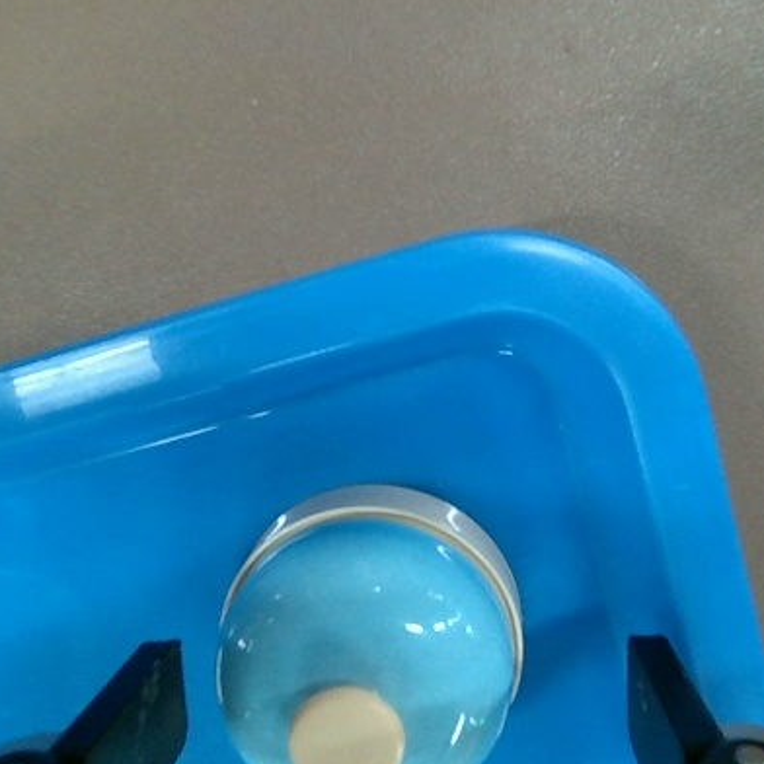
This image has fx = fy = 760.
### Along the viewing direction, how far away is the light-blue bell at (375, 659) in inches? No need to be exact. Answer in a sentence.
It's roughly 5 inches from the lens.

